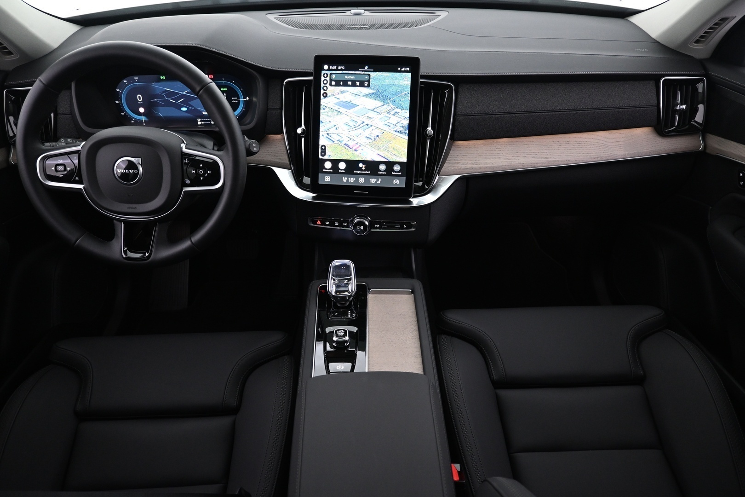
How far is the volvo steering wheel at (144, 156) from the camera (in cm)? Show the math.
Edge pixels: (15, 150), (246, 150)
Real span: about 40.4 cm
Span in the image = 246 - 15 = 231 px
Focal length: about 500 px
Depth = focal length * real span / span in the image = 500 * 40.4 / 231 = 87.4 cm
